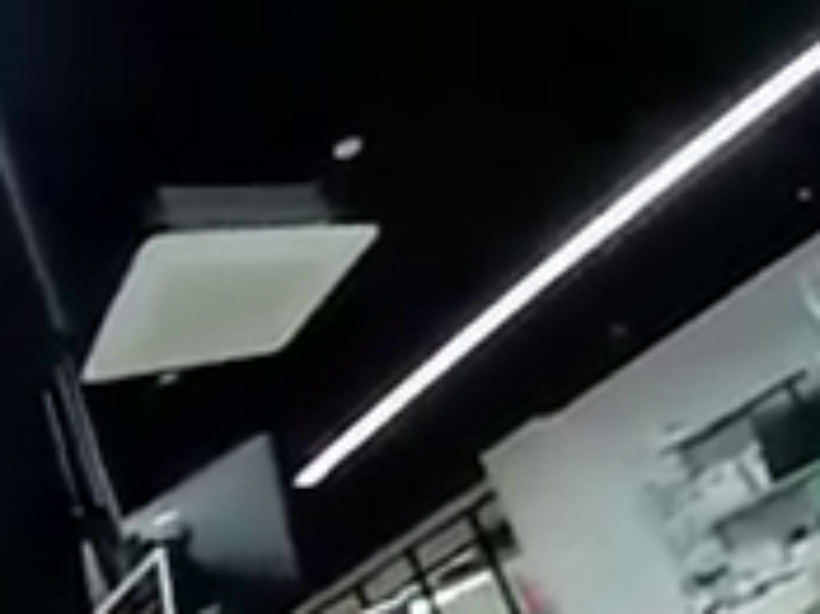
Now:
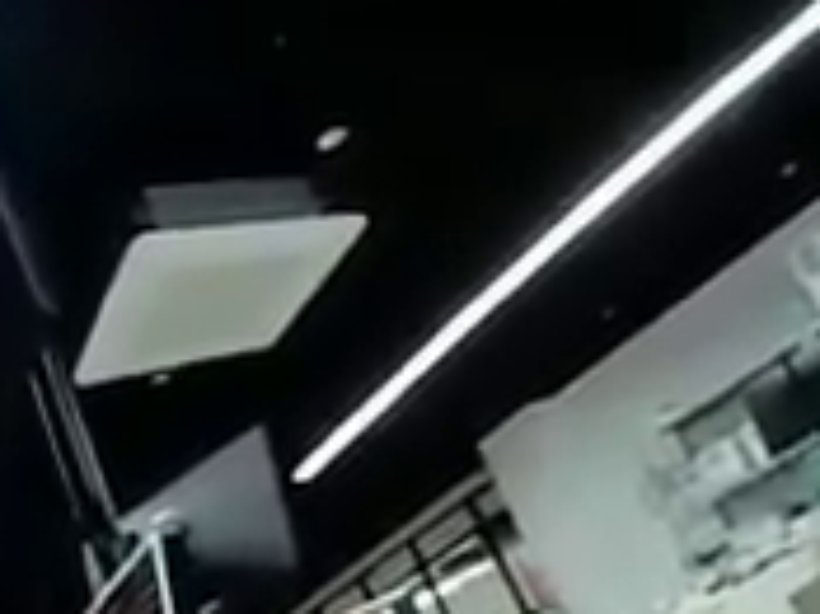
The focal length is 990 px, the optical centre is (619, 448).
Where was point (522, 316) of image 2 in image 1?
[530, 331]
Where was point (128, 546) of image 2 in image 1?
[133, 555]
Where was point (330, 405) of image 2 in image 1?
[335, 413]
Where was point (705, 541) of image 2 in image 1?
[703, 562]
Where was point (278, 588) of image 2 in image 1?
[277, 593]
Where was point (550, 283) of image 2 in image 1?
[559, 299]
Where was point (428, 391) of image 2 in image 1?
[433, 402]
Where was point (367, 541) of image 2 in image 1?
[367, 549]
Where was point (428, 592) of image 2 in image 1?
[425, 602]
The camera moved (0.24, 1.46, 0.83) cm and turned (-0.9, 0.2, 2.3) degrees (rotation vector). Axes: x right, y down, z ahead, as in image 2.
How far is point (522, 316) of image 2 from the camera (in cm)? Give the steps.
In image 1: (530, 331)
Lens distortion: small
With the camera's turn undone = (530, 331) rotated by (0.9, -0.2, -2.3) degrees = (521, 319)
Disparity in y = 319 − 316 = 3 px, too small to triangulate
Estimated depth ≈ 526.8 cm
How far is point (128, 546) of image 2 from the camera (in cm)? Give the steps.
In image 1: (133, 555)
Lens distortion: too large to triangulate
Estimated depth ≈ 84.4 cm
